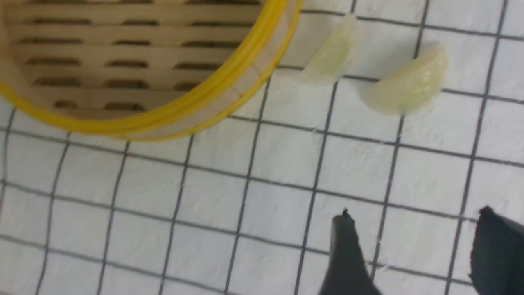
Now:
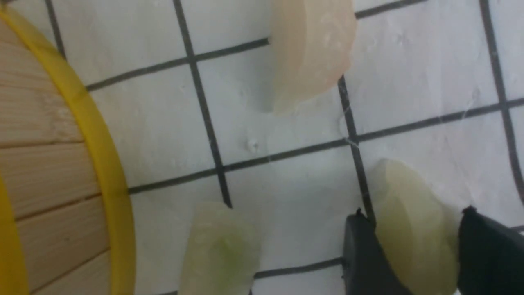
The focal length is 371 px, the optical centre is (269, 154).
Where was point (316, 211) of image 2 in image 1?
[383, 58]
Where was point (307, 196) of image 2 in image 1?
[382, 49]
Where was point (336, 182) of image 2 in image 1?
[399, 48]
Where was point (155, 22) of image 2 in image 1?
out of view
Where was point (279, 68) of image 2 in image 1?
out of view
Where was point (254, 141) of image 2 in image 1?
[367, 13]
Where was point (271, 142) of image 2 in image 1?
[375, 17]
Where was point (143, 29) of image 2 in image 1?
out of view
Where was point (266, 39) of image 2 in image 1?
out of view
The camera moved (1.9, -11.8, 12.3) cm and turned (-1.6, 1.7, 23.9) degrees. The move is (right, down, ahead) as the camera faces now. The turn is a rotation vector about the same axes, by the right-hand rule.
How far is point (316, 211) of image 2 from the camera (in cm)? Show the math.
In image 1: (383, 58)
Lens distortion: small
Corrected for the turn = (383, 58) rotated by (1.6, -1.7, -23.9) degrees = (322, 12)
Shift in y = 12 - 211 = -199 px
Pixels from centre = 12 - 154 = -142 px
Depth = (focal length · move down - pixels from centre · move ahead) / shift = (371 · (-11.8) - (-142) · 12.3) / (-199) = (-4377.8 - (-1746.6)) / (-199) = -2631.2 / (-199) = 13.2 cm
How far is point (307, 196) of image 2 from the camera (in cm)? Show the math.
In image 1: (382, 49)
Lens distortion: small
Corrected for the turn = (382, 49) rotated by (1.6, -1.7, -23.9) degrees = (317, 4)
Shift in y = 4 - 196 = -192 px
Pixels from centre = 4 - 154 = -150 px
Depth = (focal length · move down - pixels from centre · move ahead) / shift = (371 · (-11.8) - (-150) · 12.3) / (-192) = (-4377.8 - (-1845)) / (-192) = -2532.8 / (-192) = 13.2 cm
